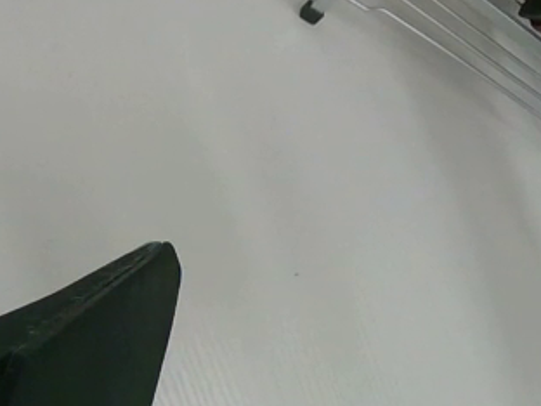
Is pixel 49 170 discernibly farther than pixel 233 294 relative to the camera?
No

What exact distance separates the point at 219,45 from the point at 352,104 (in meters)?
0.105

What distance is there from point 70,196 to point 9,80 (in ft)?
0.220

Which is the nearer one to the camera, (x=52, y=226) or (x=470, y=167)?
(x=52, y=226)

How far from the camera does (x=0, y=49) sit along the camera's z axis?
36.4 cm

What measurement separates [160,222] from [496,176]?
29.0 centimetres

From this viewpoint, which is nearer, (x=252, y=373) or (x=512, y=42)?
(x=252, y=373)

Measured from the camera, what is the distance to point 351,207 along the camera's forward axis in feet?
1.466

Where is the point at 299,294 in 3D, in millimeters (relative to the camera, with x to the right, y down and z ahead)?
(18, 54, 405)

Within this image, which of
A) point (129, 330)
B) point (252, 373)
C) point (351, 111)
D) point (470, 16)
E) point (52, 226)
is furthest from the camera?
point (470, 16)

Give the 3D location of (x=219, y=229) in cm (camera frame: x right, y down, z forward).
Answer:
(-2.8, 1.5, 39.3)

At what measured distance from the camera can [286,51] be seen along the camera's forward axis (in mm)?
461

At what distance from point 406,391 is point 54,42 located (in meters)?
0.290

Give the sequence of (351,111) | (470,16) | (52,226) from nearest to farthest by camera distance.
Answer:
1. (52,226)
2. (351,111)
3. (470,16)

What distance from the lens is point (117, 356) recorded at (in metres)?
0.122

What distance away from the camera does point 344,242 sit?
43.5 cm

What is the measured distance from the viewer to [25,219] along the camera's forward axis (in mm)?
344

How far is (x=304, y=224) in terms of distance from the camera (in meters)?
0.423

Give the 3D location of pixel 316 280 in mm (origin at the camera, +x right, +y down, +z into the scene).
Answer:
(29, 47, 415)

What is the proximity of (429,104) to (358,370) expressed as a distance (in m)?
0.221

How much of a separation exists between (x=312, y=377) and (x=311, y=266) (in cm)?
6.5

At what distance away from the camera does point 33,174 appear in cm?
35.2

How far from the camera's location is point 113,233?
0.363 m
